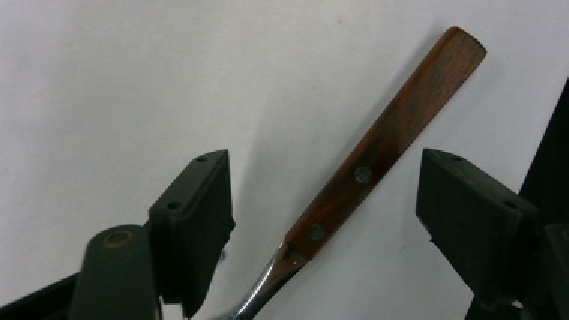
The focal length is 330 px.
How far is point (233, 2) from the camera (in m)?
0.118
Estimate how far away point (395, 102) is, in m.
0.117
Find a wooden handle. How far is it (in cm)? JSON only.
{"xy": [454, 57], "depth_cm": 11.3}
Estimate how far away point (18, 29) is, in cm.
11.9
